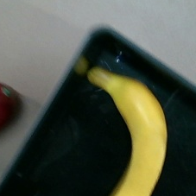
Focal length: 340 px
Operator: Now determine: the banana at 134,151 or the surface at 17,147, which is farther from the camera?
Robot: surface at 17,147
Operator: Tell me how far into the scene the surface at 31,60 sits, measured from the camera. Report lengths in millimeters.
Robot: 353
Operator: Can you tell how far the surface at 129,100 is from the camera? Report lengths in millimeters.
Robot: 313
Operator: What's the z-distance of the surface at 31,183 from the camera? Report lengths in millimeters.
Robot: 374
